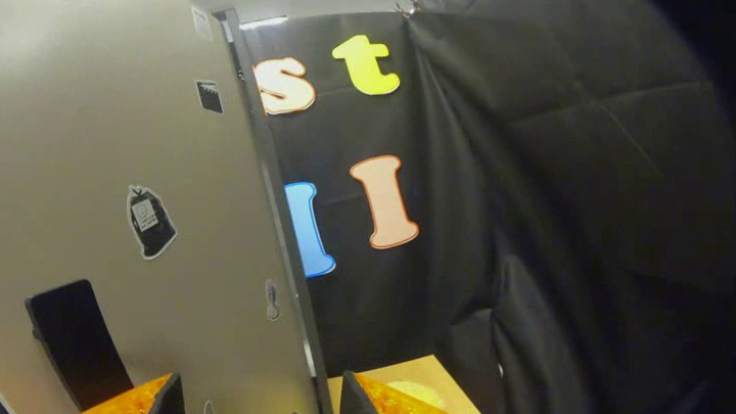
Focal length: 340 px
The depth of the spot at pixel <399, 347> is 881mm.
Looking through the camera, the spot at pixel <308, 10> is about 864mm away.
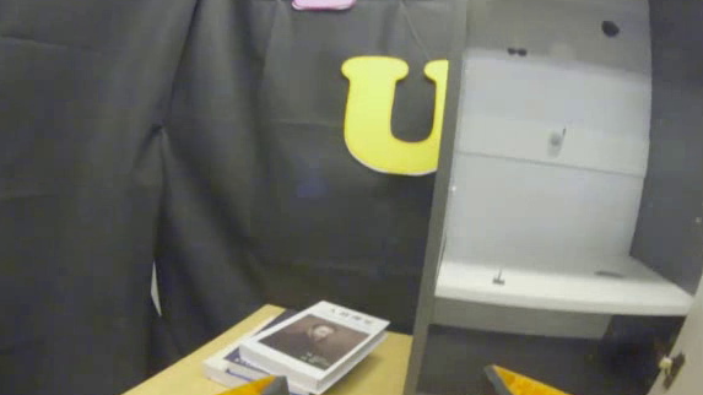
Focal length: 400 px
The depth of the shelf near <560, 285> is 439mm.
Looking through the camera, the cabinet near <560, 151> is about 631mm away.
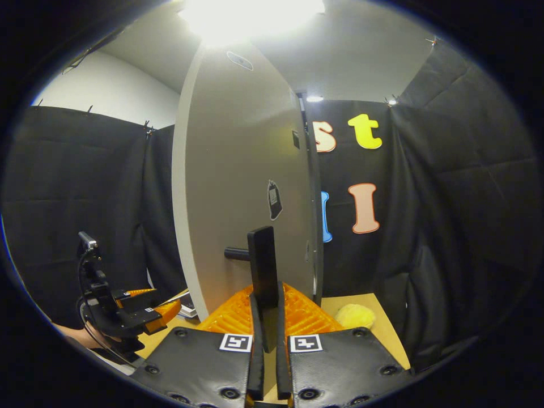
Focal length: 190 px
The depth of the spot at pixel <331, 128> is 565mm.
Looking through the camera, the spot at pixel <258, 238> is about 109mm away.
